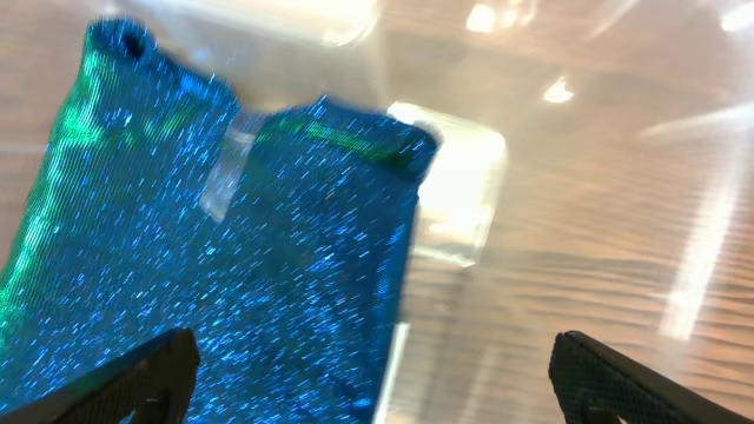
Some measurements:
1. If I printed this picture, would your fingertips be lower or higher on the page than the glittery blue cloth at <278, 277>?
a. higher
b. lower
b
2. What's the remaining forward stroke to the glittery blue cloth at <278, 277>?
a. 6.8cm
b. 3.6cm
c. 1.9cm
a
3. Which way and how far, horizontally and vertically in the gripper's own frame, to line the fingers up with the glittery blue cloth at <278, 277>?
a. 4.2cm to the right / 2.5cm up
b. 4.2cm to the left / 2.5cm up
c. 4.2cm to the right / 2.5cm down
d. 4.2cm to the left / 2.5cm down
d
